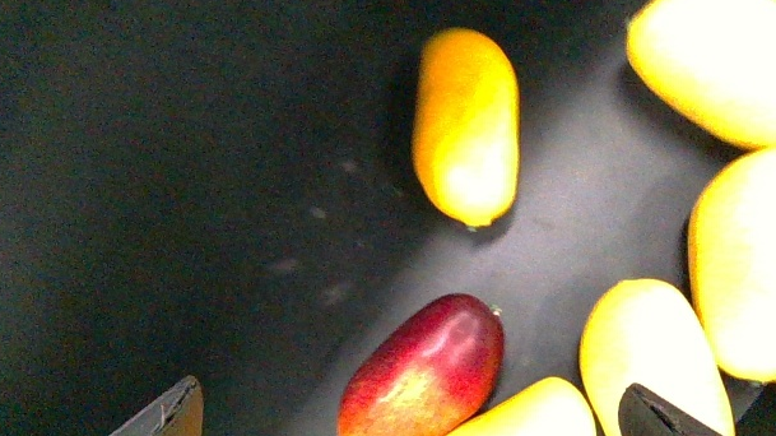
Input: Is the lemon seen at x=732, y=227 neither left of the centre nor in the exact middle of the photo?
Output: yes
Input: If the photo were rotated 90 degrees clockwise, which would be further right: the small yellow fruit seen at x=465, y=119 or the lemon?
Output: the small yellow fruit
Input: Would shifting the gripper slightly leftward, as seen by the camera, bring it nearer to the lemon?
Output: no
